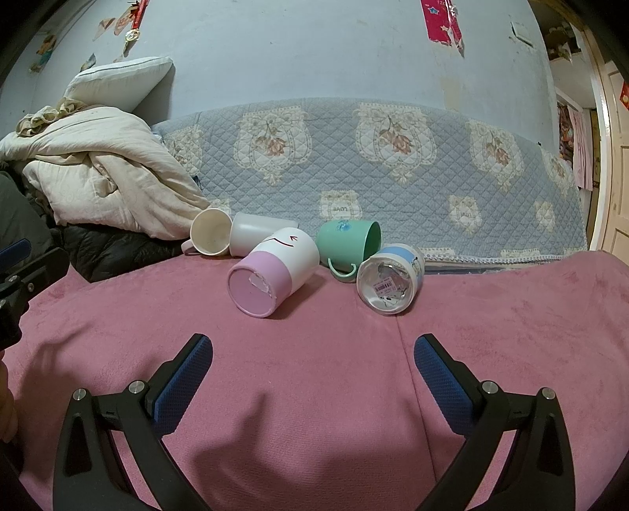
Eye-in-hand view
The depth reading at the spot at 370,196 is 49.9 centimetres.
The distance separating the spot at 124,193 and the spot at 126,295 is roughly 19.2 centimetres.
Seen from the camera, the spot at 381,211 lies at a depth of 49.3 centimetres.
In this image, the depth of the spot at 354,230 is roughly 36.5 centimetres.
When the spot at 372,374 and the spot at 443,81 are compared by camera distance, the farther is the spot at 443,81.
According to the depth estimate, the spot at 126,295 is 25.4 centimetres from the camera.
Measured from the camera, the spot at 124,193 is 31.1 centimetres away.
